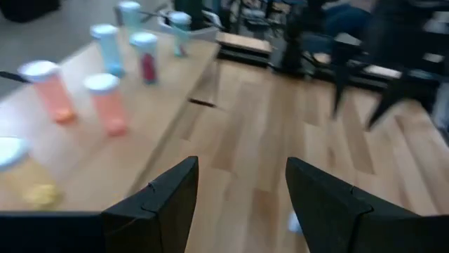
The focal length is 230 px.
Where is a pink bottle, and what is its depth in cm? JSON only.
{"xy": [100, 83], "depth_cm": 20.0}
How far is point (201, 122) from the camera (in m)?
0.472
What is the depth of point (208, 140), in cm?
43.8
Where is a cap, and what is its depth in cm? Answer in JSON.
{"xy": [15, 147], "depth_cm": 14.5}
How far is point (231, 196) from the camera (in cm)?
36.0
